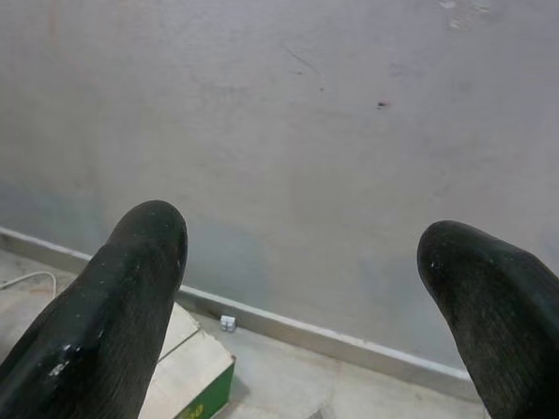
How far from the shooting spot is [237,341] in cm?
95.2

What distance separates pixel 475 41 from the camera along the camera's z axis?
49.3 centimetres

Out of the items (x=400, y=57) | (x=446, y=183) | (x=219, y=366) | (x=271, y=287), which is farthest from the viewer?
(x=271, y=287)

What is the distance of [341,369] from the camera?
0.938 metres

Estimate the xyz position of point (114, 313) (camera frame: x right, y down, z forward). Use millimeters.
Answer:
(-26, 17, 61)

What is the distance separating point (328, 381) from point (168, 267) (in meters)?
0.927

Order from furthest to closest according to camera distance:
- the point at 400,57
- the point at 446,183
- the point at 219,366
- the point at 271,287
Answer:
1. the point at 271,287
2. the point at 219,366
3. the point at 446,183
4. the point at 400,57

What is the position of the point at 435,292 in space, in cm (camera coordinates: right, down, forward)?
(4.0, 2.1, 9.6)

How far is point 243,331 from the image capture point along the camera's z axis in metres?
0.973

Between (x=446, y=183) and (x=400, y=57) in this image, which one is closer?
(x=400, y=57)

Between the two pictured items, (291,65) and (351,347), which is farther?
(351,347)

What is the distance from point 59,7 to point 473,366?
0.762 metres

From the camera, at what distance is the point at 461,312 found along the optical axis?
83mm

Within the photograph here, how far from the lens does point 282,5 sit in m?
0.528

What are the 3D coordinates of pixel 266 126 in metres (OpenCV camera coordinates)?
(-0.021, -0.141, 0.645)

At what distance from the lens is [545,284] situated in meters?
0.066

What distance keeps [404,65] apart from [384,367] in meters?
0.719

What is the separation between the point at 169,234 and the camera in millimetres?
89

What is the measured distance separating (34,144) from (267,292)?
606mm

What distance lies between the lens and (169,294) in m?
0.089

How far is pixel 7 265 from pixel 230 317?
606 millimetres

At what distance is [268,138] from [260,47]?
149mm

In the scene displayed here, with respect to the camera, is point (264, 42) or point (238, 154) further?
point (238, 154)
